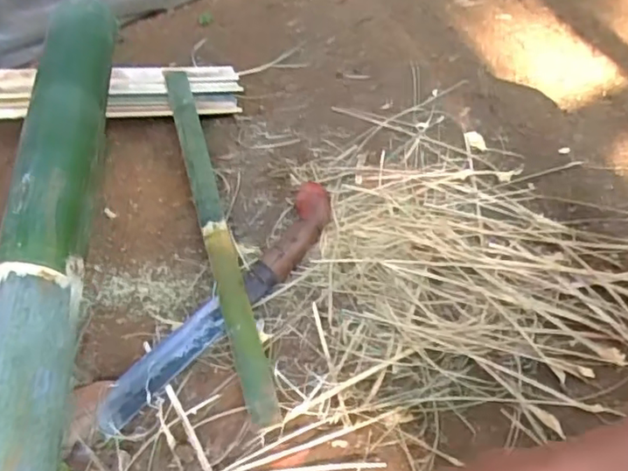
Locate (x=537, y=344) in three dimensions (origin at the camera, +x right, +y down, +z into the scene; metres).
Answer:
(0.230, 0.112, 0.629)

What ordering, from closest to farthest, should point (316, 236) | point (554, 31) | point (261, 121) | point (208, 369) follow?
point (208, 369) < point (316, 236) < point (261, 121) < point (554, 31)

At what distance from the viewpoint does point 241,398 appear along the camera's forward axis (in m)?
0.605

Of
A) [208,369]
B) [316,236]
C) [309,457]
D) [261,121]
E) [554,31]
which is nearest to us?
[309,457]

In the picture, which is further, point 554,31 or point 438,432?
point 554,31

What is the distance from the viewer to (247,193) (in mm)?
759

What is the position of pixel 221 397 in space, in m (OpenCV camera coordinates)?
(-0.091, 0.160, 0.606)

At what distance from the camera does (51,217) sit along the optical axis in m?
0.440

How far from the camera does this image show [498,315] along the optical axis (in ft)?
2.121

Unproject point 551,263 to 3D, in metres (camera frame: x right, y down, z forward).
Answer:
(0.269, 0.032, 0.694)

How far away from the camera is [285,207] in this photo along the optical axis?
74.3 cm

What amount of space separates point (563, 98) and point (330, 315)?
1.653 feet

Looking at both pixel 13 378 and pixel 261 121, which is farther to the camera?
pixel 261 121

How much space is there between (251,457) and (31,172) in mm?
315

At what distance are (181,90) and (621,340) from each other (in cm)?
60.3

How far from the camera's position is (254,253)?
0.711 m

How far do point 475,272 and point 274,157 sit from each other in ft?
0.977

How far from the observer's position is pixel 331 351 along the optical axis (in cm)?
62.5

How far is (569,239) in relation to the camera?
730 millimetres

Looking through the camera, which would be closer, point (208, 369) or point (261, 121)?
point (208, 369)

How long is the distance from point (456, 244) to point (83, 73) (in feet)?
1.397

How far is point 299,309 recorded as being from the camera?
2.168 feet

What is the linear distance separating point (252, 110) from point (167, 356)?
0.386 metres
